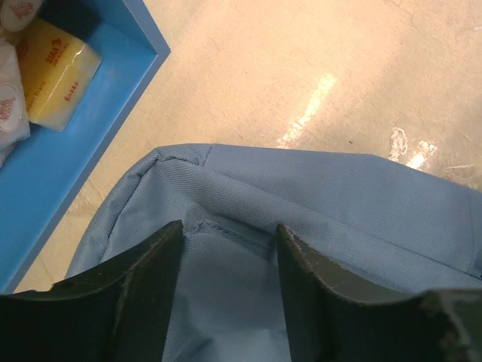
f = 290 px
Is the blue fabric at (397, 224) located on the left relative to the gripper in this image? Write 1 for yes and 0 for no. -> 0
the depth at the blue fabric? A rough figure will do. Spell it out. -> fifteen centimetres
